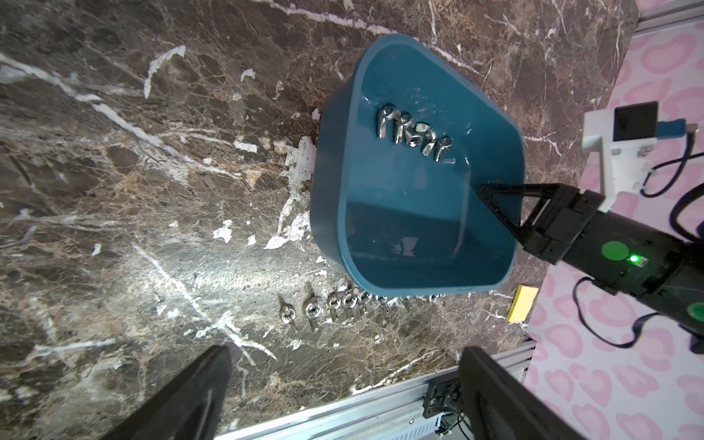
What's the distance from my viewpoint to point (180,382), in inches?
I'd say 2.8in.

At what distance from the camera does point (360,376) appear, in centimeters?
About 33.5cm.

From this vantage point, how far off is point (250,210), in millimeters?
Its depth is about 215mm.

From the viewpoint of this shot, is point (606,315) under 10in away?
Nope.

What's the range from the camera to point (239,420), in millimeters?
258mm.

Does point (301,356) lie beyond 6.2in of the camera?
Yep.

